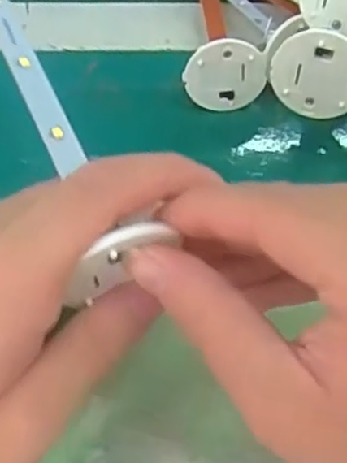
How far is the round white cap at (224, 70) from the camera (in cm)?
30.3
